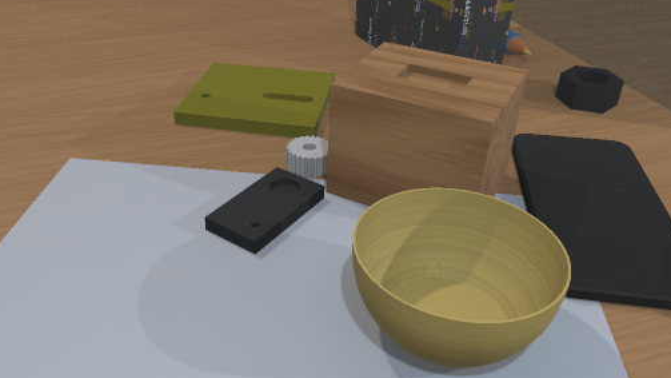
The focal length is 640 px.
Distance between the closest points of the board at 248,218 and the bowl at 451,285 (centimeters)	6.1cm
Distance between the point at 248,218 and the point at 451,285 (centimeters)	11.2cm
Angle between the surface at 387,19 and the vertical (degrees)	0°
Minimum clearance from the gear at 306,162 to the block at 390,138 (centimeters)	0.9cm
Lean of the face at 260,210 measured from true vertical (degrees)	90°
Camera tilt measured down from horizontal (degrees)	34°
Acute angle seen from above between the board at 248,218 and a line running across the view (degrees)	57°
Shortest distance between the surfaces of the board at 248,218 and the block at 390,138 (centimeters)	0.6cm
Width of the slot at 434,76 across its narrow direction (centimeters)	2.1cm
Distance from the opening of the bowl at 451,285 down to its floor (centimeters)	4.2cm
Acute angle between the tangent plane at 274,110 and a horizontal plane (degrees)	0°
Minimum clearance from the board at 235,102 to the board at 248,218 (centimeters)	5.5cm
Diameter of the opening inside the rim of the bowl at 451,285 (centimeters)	8.8cm
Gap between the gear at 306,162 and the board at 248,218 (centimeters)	1.1cm
